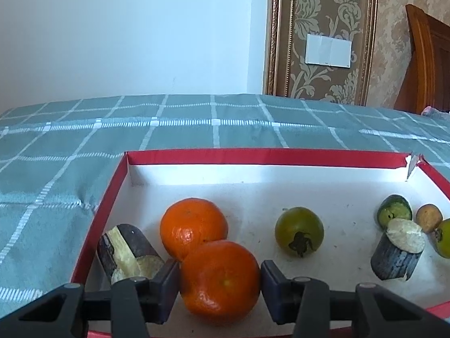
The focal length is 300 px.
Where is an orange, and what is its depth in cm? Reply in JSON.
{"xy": [219, 275], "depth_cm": 12.8}
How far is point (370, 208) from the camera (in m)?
0.26
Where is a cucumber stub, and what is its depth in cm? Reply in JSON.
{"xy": [395, 206], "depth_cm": 21.9}
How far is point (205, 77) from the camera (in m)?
0.81
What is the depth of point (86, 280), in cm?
15.2
